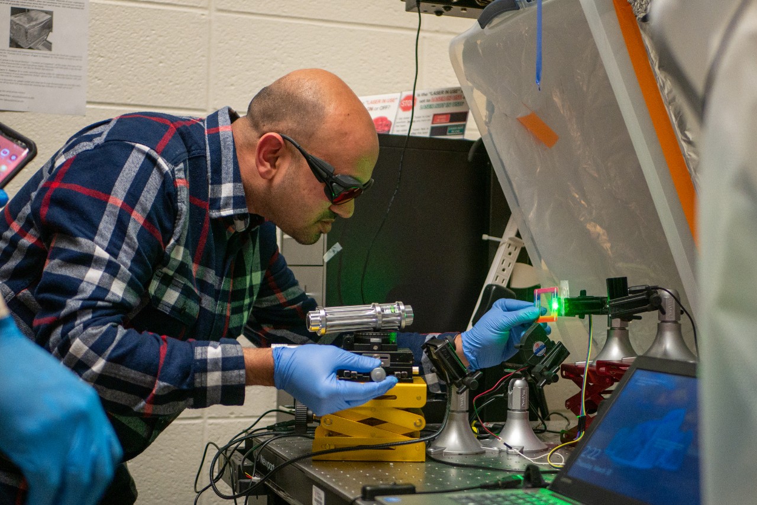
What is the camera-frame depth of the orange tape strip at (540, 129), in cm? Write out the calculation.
Opposite edges: (524, 115), (554, 145)
True size across the view ≈ 7.8 cm
Size in the image = sqrt((554 - 524)^2 + (145 - 115)^2) = 42 px
Focal length ≈ 670 px
Distance = focal length * true size / size in the image = 670 * 7.8 / 42 = 124.4 cm
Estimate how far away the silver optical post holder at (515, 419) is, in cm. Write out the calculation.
Opposite edges: (522, 377), (522, 450)
True size across the view ≈ 11.8 cm
Size in the image = 450 - 377 = 73 px
Distance = focal length * true size / size in the image = 670 * 11.8 / 73 = 108.3 cm
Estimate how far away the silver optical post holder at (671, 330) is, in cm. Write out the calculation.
Opposite edges: (670, 290), (670, 359)
True size across the view ≈ 9.7 cm
Size in the image = 359 - 290 = 69 px
Distance = focal length * true size / size in the image = 670 * 9.7 / 69 = 94.2 cm
